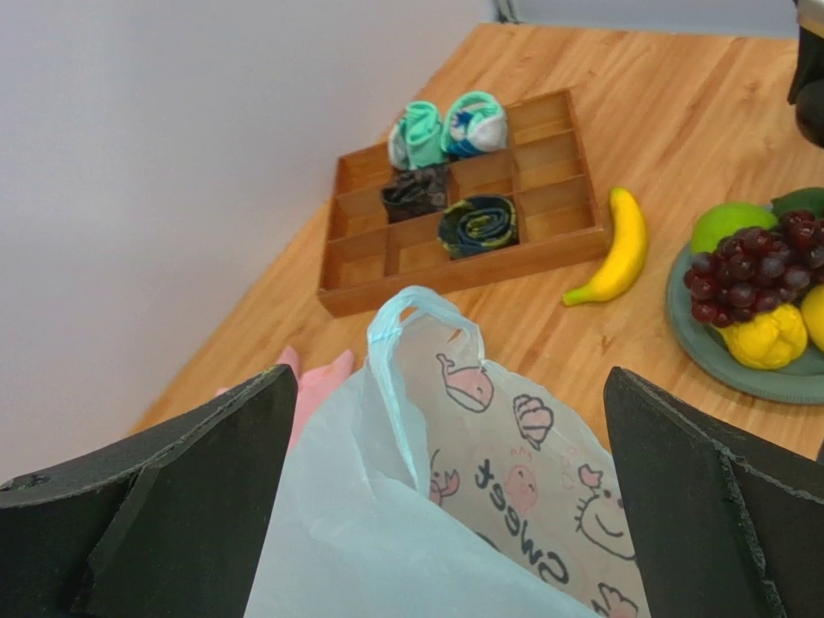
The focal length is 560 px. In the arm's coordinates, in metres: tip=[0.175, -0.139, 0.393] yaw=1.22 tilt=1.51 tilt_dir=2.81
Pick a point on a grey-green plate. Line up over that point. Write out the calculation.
Grey-green plate: at (816, 380)
Spot straight below the gripper: (628, 609)
Error right in the image: about 0.185 m
Error up in the image: about 0.163 m
Image right, in the arm's axes = (cos(yaw), sin(yaw)) = (cos(1.22), sin(1.22)) = (0.344, 0.939)
Image up, in the arm's axes = (-sin(yaw), cos(yaw)) = (-0.939, 0.344)
Move = error right * image right + error up * image up = 0.185 * (0.344, 0.939) + 0.163 * (-0.939, 0.344) = (-0.089, 0.230) m
Target = tip + move = (0.175, -0.139) + (-0.089, 0.230) = (0.086, 0.091) m
Length of the move = sqrt((-0.089)^2 + 0.230^2) = 0.247 m
Lined up to begin with (within 0.02 m)? 0.247 >= 0.02, so no
